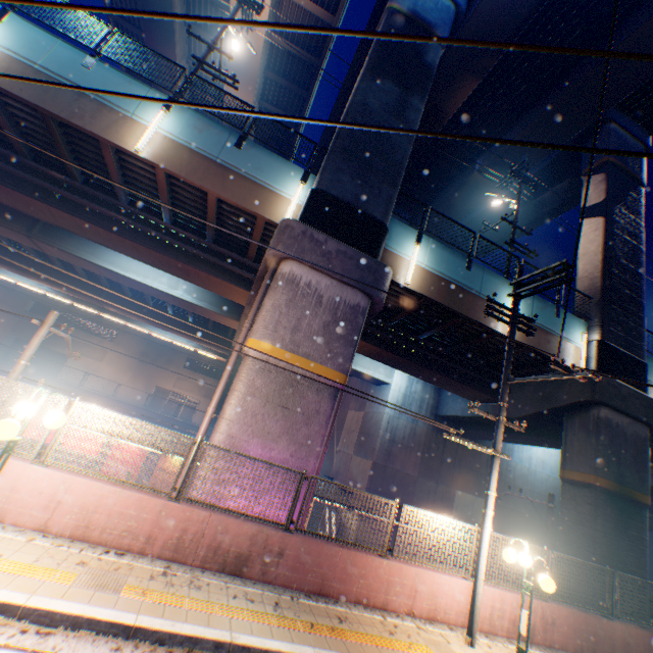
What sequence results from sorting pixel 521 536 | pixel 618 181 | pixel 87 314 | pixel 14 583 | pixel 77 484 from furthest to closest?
pixel 87 314 → pixel 521 536 → pixel 618 181 → pixel 77 484 → pixel 14 583

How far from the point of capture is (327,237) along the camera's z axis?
1085cm

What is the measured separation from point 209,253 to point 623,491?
19.1m

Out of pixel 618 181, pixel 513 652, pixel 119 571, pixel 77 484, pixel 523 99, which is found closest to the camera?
pixel 119 571

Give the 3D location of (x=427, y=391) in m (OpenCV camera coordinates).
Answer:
(6.76, 4.36, 21.95)

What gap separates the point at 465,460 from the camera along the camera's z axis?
2172cm

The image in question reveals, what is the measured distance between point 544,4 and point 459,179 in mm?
11328

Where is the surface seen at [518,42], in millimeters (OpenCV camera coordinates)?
(10502, -15516, 17828)

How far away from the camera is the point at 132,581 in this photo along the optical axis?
5359mm

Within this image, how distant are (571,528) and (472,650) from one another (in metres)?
8.49

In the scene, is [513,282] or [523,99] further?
[523,99]

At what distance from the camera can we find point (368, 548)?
7547 mm

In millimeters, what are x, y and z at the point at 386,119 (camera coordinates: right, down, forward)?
(2401, -8311, 13133)

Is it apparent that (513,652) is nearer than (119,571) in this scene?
No

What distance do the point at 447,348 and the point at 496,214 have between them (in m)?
16.3

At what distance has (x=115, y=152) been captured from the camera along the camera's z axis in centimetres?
1091

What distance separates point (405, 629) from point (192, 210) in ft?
45.8

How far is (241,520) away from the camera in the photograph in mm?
6867

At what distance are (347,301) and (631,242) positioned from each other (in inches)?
656

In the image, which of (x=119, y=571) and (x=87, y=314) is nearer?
(x=119, y=571)

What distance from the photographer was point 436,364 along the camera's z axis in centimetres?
1623

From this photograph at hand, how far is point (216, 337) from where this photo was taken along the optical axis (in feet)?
95.7

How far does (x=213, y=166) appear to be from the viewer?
36.1ft
